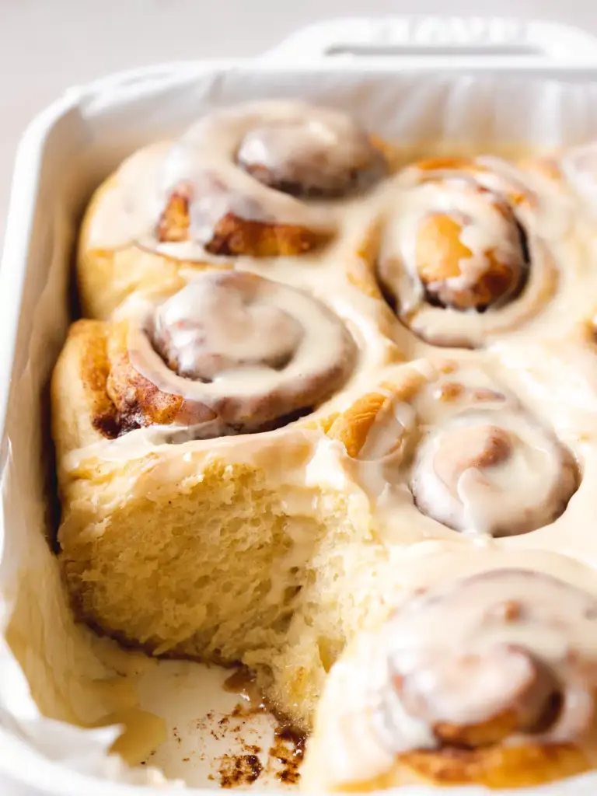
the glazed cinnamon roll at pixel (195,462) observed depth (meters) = 0.344
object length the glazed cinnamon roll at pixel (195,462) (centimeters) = 9.5
